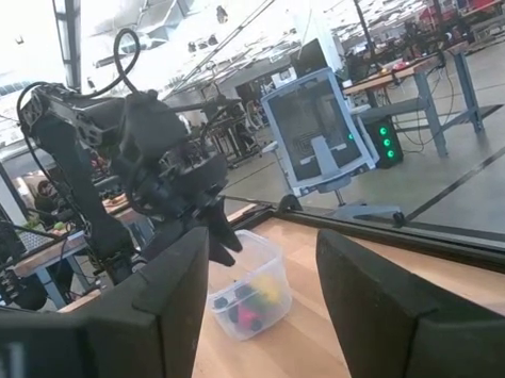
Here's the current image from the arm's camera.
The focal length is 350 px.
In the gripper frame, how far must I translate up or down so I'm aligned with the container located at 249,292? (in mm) 215 mm down
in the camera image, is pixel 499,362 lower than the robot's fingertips yes
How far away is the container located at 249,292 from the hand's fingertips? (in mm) 336 mm
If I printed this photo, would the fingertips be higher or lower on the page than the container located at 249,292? higher
